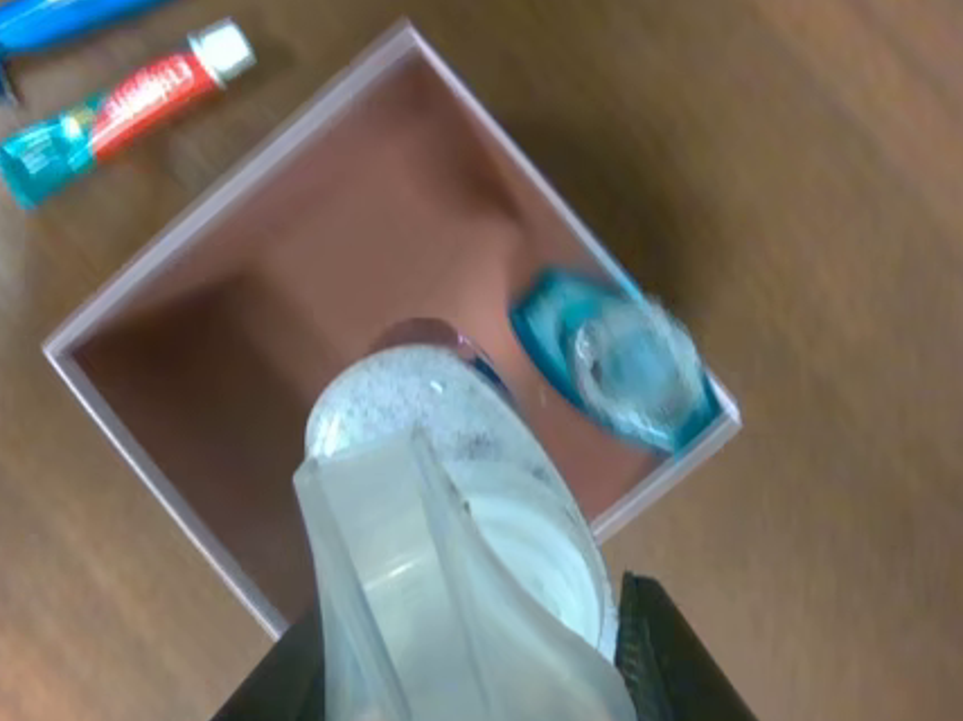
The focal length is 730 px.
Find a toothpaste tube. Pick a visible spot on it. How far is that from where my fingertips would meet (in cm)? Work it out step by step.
Where the fingertips would meet: pixel (449, 629), depth ≈ 9.5 cm
Toothpaste tube: pixel (64, 145), depth ≈ 36.3 cm
Ahead = object depth − fingertip depth = 36.3 − 9.5 = 26.8 cm
Right of the fingertips ≈ -19.3 cm
Down from the fingertips ≈ -14.3 cm
Distance = √(ahead² + right² + down²) = √(26.8² + (-19.3)² + (-14.3)²) = 36.0 cm
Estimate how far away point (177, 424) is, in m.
0.35
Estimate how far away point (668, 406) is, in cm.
24.2
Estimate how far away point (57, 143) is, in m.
0.36
